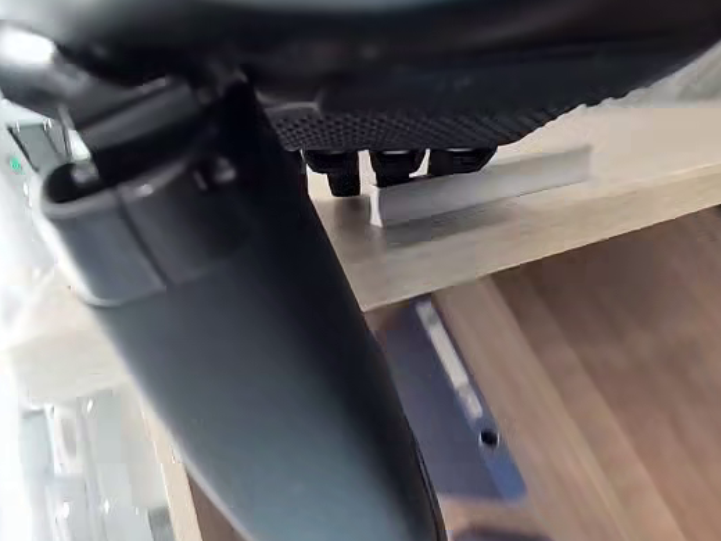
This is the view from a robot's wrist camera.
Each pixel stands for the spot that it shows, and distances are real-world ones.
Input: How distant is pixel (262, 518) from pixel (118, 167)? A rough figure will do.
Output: roughly 0.05 m
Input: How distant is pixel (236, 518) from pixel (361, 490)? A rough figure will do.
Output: roughly 0.02 m
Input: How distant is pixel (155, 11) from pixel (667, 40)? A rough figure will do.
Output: roughly 0.05 m
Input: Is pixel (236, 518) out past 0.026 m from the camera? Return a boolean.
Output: True
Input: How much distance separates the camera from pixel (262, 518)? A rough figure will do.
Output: 0.06 m or so.
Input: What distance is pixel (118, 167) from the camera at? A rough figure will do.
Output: 0.04 m from the camera.
